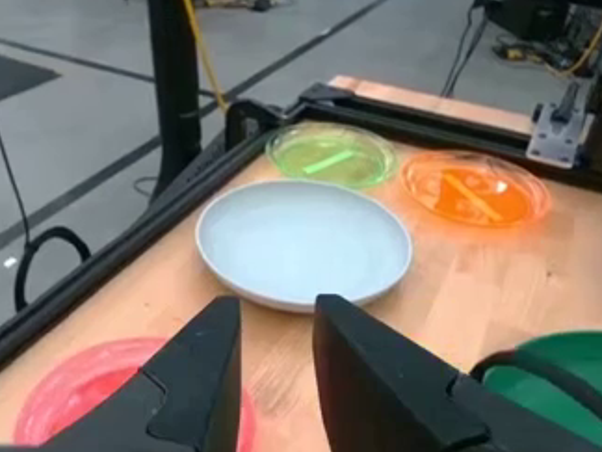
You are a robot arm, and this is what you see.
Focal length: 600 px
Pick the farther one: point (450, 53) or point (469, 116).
point (450, 53)
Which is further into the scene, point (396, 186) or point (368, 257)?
point (396, 186)
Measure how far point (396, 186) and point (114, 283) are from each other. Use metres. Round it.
0.34
